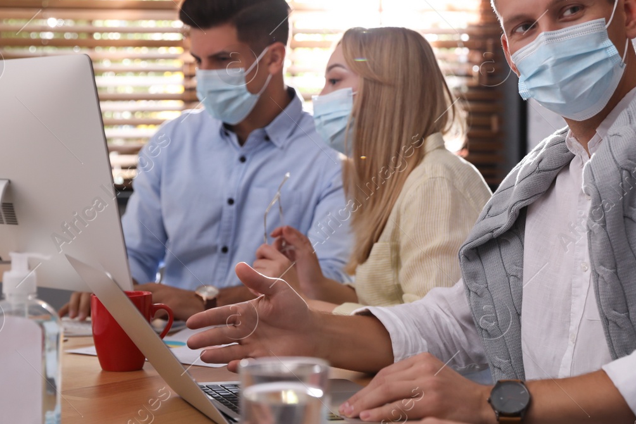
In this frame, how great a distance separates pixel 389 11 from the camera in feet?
10.5

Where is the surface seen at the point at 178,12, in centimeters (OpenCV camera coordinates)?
(-53, -76, 309)

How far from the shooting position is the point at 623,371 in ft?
3.24

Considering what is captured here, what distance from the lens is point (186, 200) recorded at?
7.91ft

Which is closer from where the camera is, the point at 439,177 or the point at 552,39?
the point at 552,39

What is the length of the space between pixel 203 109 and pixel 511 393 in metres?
1.85

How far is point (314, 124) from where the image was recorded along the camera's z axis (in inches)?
92.1

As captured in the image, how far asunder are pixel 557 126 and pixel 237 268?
7.22 ft

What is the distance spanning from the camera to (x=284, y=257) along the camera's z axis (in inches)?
69.1

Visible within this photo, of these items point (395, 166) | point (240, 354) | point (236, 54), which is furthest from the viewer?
point (236, 54)

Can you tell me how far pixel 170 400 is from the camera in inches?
43.1

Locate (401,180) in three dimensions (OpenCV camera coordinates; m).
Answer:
(0.19, -0.07, 1.86)

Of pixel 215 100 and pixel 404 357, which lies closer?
pixel 404 357

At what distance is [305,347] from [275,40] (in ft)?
4.74

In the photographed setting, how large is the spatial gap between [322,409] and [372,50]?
1.49 meters

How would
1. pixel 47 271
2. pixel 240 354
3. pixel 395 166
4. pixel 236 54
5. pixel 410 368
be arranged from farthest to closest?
pixel 236 54
pixel 395 166
pixel 47 271
pixel 240 354
pixel 410 368

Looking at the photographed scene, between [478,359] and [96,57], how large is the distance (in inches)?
86.6

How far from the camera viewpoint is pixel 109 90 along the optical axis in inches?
123

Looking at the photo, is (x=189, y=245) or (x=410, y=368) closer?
(x=410, y=368)

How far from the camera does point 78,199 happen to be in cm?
132

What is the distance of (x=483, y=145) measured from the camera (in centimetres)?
323

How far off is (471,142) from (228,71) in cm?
124

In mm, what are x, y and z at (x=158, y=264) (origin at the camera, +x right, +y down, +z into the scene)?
(-479, 157, 2483)
